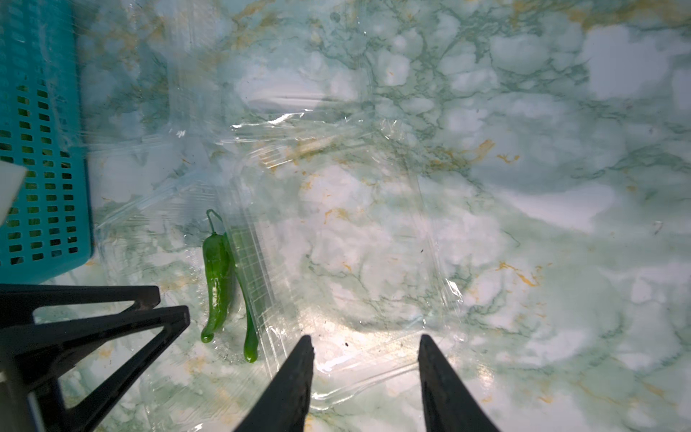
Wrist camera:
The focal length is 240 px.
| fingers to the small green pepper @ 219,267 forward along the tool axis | 4.3 in |
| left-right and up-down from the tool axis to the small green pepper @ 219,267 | 4.9 in to the left, 2.0 in down |
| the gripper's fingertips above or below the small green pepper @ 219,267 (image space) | below |
